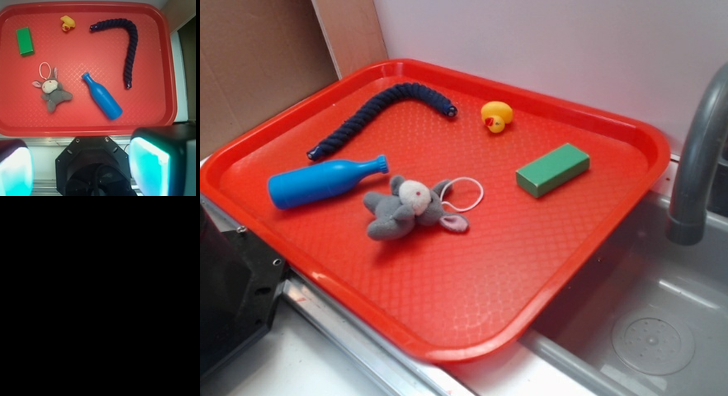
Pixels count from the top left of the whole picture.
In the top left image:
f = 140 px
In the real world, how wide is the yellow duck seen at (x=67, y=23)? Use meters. Approx. 0.028 metres
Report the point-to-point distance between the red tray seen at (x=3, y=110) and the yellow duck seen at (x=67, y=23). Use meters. Approx. 0.241 metres
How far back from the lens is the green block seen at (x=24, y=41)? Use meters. Approx. 0.297 metres
